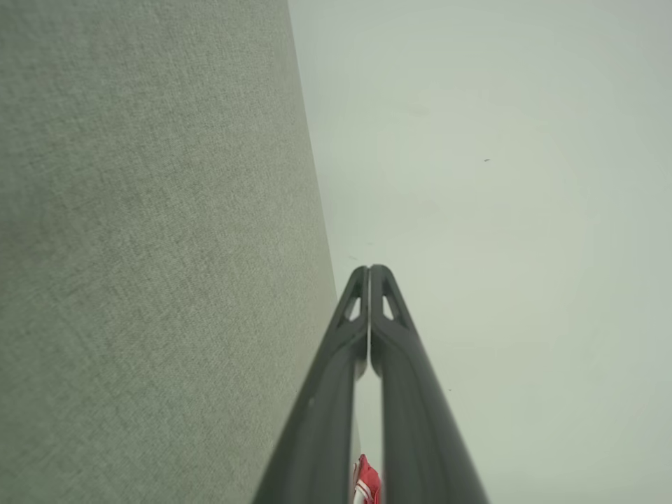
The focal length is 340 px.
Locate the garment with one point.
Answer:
(367, 483)

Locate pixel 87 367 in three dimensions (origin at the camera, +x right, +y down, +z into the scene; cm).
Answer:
(-10.2, 4.8, 14.3)

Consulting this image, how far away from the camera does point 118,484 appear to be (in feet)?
0.494

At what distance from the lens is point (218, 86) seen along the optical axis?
242 mm

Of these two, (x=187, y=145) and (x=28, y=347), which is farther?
(x=187, y=145)

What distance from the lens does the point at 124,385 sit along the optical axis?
0.520 feet

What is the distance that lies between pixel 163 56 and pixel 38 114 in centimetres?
8.5

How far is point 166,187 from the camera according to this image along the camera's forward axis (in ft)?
0.614

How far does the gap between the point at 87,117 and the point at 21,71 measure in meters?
0.026

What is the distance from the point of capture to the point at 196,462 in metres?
0.198

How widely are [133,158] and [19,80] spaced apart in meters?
0.050

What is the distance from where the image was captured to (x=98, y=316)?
0.488 feet

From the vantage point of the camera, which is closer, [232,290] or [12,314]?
[12,314]

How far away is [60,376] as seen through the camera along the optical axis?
133mm

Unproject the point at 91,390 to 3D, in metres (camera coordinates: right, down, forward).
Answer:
(-0.102, 0.058, 0.144)

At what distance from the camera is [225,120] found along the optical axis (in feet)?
0.810

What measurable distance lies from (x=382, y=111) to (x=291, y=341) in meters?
0.335

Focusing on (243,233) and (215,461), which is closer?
(215,461)
